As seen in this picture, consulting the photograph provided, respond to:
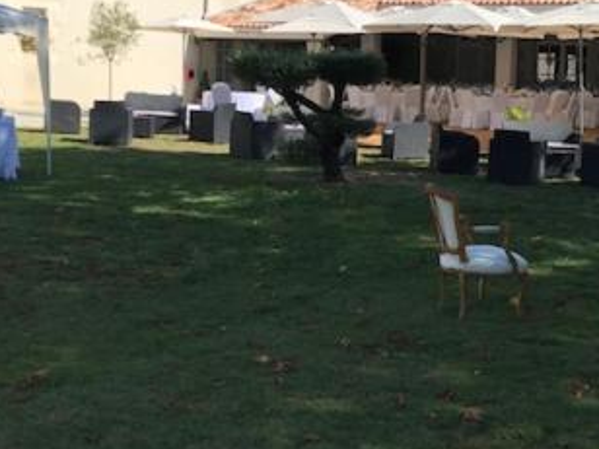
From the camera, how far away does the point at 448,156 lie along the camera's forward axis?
44.3 ft

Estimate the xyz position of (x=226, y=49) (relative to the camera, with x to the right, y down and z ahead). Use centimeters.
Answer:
(-203, -489, 2862)

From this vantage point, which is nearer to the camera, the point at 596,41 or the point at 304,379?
the point at 304,379

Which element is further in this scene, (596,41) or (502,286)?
(596,41)

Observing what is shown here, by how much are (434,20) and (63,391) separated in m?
12.3

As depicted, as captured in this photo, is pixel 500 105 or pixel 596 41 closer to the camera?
pixel 500 105

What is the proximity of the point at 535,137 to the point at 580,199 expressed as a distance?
2238mm

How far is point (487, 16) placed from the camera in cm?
1611

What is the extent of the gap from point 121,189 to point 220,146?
551 centimetres

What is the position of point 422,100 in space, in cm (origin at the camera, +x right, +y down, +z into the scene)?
(219, -221, 1794)

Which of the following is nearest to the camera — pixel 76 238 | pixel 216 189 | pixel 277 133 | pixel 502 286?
pixel 502 286

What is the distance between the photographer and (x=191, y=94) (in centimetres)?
2835

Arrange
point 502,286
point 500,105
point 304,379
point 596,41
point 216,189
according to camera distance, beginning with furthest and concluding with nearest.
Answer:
point 596,41 > point 500,105 > point 216,189 > point 502,286 > point 304,379

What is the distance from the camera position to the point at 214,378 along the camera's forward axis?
513 cm

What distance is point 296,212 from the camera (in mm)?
10207

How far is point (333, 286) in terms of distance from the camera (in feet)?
23.4

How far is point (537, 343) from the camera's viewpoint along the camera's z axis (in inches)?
223

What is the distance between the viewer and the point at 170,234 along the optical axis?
910 cm

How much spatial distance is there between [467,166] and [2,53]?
13951 mm

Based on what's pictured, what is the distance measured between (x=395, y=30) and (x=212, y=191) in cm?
715

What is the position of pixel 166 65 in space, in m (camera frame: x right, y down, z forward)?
(-3.54, -4.28, 27.65)

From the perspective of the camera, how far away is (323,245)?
857 cm

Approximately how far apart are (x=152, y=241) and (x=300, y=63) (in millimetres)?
3721
